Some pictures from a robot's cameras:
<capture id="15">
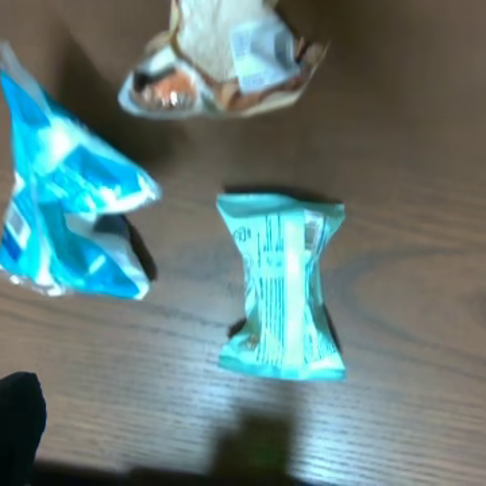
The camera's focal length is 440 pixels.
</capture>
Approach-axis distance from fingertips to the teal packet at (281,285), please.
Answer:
The along-axis distance from the fingertips to the teal packet at (281,285) works out to 16.6 centimeters.
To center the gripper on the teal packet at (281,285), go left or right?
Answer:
To reach the teal packet at (281,285), the hand has to go right.
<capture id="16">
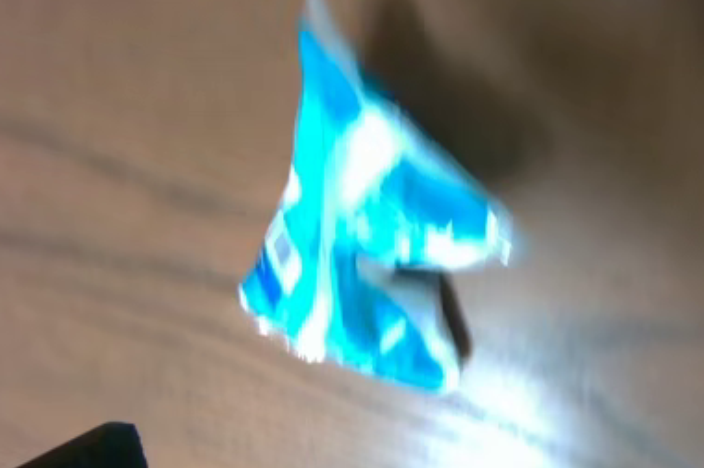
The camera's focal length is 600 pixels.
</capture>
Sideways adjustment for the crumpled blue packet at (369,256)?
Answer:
The TCP must translate sideways to align with the crumpled blue packet at (369,256), by 2.1 centimeters left.
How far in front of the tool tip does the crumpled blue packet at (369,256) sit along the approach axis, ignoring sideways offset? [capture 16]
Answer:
Looking down the gripper's axis, the fingertips are behind the crumpled blue packet at (369,256) by 13.0 centimeters.
